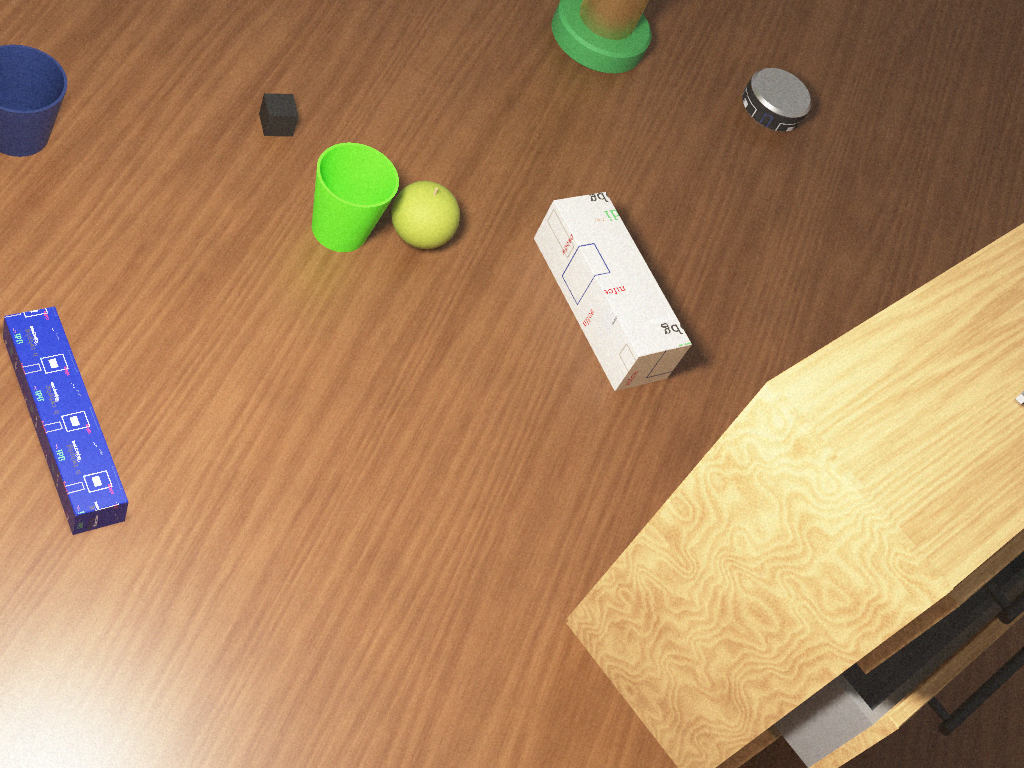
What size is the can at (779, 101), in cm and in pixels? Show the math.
Actual size ≈ 8.2 cm
Opposite edges: (749, 81), (803, 117)
Apparent size = √((803 - 749)² + (117 - 81)²) = 65 px
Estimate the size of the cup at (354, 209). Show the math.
Actual size ≈ 11.0 cm
Opposite edges: (351, 250), (360, 144)
Apparent size = √((360 - 351)² + (250 - 144)²) = 106 px
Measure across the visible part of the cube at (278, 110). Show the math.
Actual size ≈ 4.4 cm
Opposite edges: (278, 135), (279, 94)
Apparent size = √((279 - 278)² + (135 - 94)²) = 41 px
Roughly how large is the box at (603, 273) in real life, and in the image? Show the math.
Actual size ≈ 22.0 cm
Opposite edges: (564, 199), (659, 379)
Apparent size = √((659 - 564)² + (379 - 199)²) = 204 px
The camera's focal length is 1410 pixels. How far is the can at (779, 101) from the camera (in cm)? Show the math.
Depth = focal length · actual size / apparent size = 1410 · 8.2 / 65 = 177.9 cm
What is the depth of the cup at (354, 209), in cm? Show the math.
Depth = focal length · actual size / apparent size = 1410 · 11.0 / 106 = 146.3 cm
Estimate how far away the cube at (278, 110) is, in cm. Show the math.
Depth = focal length · actual size / apparent size = 1410 · 4.4 / 41 = 151.3 cm
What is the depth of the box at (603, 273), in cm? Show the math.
Depth = focal length · actual size / apparent size = 1410 · 22.0 / 204 = 152.1 cm
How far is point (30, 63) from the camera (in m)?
1.396
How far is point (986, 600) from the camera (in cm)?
128.0
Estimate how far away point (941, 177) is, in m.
1.853
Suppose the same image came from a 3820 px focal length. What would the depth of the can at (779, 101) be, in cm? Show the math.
Depth = focal length · actual size / apparent size = 3820 · 8.2 / 65 = 481.9 cm
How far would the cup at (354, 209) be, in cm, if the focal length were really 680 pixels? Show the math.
Depth = focal length · actual size / apparent size = 680 · 11.0 / 106 = 70.6 cm
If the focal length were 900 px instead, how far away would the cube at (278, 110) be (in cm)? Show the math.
Depth = focal length · actual size / apparent size = 900 · 4.4 / 41 = 96.6 cm
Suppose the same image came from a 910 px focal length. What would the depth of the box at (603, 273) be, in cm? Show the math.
Depth = focal length · actual size / apparent size = 910 · 22.0 / 204 = 98.1 cm
